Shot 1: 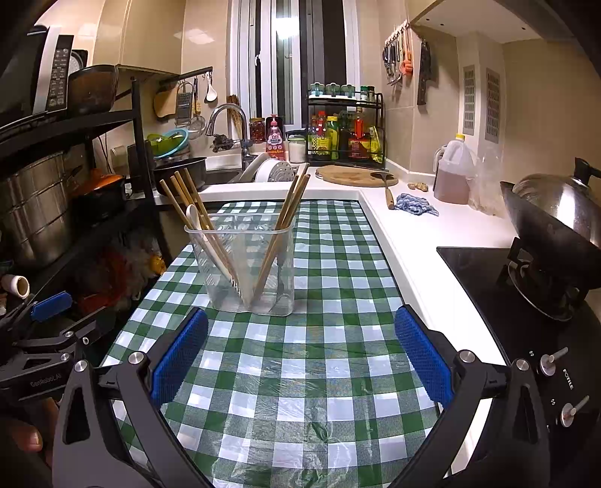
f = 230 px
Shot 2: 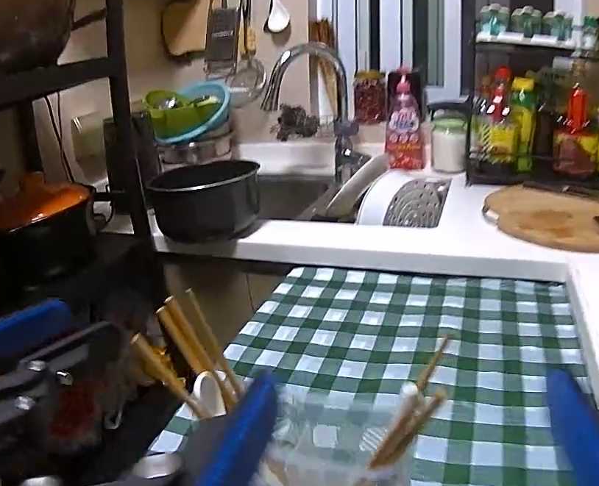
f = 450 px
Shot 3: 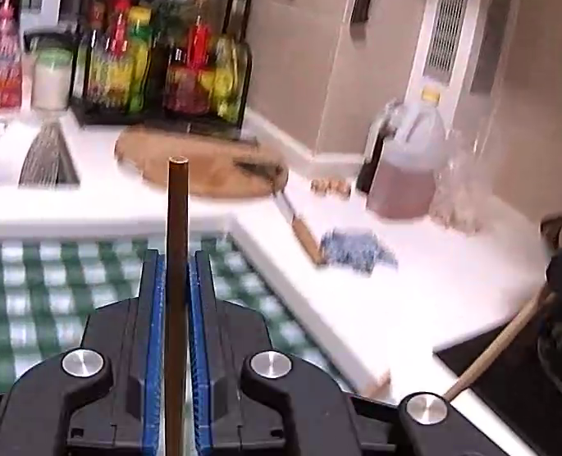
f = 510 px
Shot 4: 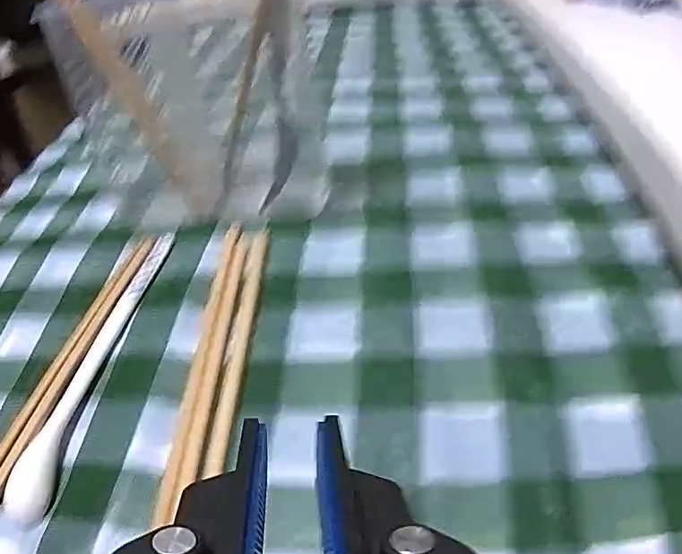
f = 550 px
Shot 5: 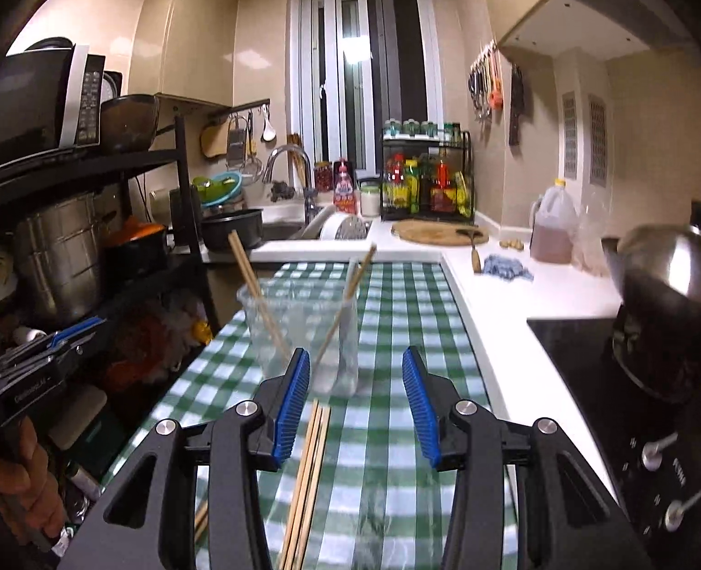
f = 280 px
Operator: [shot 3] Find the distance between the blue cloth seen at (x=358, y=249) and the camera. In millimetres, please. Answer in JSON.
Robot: {"estimate_mm": 769}
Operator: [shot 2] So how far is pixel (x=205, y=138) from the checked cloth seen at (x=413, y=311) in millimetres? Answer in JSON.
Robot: {"estimate_mm": 865}
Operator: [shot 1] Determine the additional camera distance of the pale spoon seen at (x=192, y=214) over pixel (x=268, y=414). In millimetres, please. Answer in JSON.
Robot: {"estimate_mm": 83}
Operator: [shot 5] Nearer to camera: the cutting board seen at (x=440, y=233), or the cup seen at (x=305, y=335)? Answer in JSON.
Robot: {"estimate": "cup"}
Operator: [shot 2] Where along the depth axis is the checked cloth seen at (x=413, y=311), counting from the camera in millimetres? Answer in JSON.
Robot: {"estimate_mm": 653}
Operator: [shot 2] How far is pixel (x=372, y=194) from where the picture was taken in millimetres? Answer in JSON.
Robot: {"estimate_mm": 901}
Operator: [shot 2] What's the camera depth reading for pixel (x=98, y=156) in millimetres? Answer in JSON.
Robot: {"estimate_mm": 1180}
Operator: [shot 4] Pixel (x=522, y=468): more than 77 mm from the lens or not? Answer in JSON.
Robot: {"estimate": true}
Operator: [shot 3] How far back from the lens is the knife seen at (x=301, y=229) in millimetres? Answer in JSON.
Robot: {"estimate_mm": 805}
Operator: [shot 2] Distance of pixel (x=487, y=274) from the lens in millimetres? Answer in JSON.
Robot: {"estimate_mm": 698}
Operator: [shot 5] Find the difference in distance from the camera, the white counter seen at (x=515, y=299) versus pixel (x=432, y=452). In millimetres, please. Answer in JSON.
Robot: {"estimate_mm": 424}
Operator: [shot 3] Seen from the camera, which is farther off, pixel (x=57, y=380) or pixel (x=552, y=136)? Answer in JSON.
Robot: {"estimate": "pixel (x=552, y=136)"}
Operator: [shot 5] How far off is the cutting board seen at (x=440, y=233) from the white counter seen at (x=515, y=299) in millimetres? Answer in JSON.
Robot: {"estimate_mm": 455}
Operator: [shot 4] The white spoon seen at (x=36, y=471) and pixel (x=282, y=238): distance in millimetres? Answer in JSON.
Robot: {"estimate_mm": 180}
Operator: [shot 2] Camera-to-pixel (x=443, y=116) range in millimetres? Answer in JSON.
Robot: {"estimate_mm": 1153}
